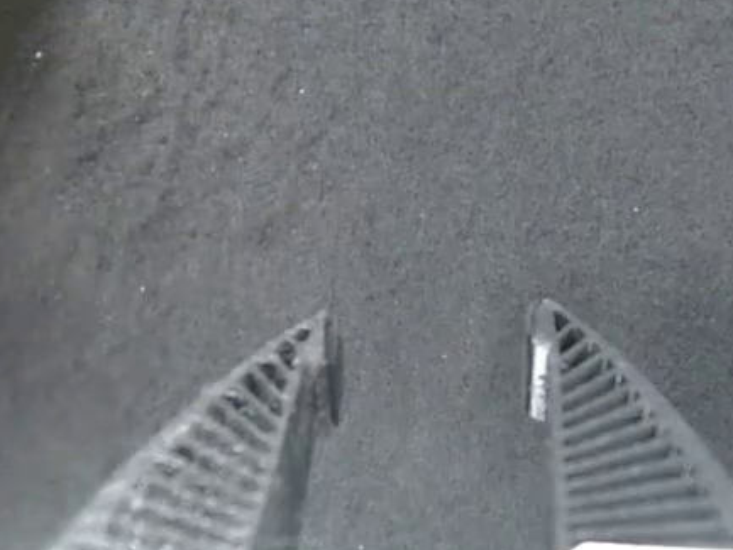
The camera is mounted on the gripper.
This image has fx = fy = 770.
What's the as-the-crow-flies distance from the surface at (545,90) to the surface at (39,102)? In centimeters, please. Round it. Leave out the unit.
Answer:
14
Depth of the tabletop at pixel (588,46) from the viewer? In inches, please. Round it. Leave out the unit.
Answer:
8
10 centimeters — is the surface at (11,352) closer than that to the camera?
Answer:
no
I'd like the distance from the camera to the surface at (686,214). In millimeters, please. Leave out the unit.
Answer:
186
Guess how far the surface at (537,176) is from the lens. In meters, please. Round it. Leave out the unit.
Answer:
0.19
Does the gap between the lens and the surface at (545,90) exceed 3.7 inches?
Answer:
yes
